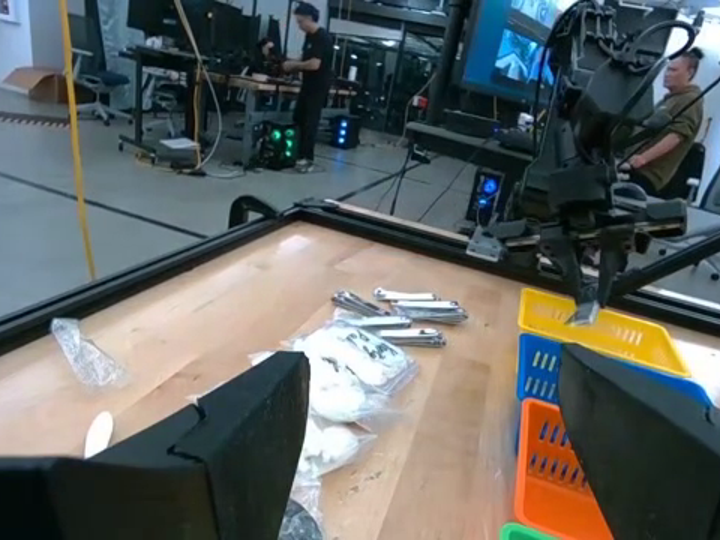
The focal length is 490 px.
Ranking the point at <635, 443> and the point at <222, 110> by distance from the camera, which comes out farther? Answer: point at <222, 110>
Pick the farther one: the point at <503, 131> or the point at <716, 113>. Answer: point at <716, 113>
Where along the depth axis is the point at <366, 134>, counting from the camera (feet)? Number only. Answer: 14.1
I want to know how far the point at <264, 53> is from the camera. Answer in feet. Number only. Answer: 11.4
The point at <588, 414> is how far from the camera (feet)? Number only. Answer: 0.3
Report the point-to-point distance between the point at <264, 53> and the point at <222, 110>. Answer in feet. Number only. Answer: 1.8
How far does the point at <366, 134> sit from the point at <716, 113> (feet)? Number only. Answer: 8.9
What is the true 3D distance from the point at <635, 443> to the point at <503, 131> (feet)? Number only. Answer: 4.1
